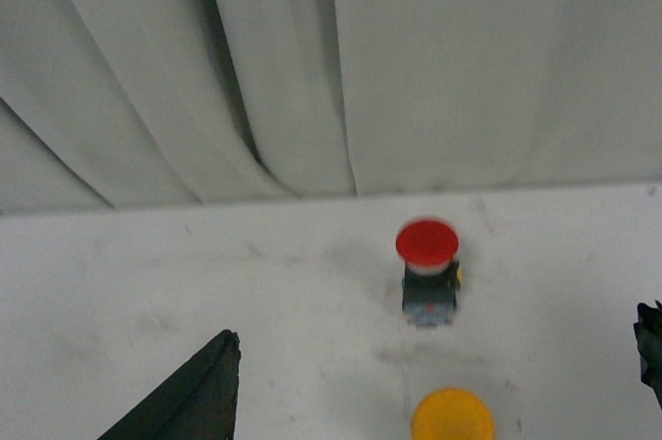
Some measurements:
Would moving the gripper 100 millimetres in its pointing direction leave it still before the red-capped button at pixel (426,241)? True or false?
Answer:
True.
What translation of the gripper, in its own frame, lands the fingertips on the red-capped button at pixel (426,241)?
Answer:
18 millimetres right; 89 millimetres down; 175 millimetres forward.
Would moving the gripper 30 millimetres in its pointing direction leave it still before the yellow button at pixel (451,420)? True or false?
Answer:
True.
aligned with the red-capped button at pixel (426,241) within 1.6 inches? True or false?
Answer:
False.
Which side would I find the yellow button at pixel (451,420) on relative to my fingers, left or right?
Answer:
Right.
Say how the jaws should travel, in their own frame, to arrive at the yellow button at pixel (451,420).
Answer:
23 millimetres right; 120 millimetres down; 72 millimetres forward.
